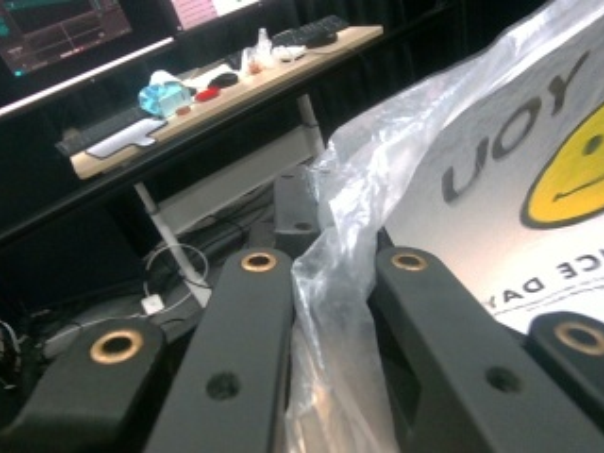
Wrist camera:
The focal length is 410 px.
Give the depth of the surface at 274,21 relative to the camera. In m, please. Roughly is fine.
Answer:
1.50 m
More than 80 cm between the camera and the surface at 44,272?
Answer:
yes
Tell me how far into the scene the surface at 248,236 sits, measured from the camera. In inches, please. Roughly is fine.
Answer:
73 in
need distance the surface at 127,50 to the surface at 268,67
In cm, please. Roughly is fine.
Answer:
46 cm
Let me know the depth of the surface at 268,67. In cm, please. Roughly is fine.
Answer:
124 cm
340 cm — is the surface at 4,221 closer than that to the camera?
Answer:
yes
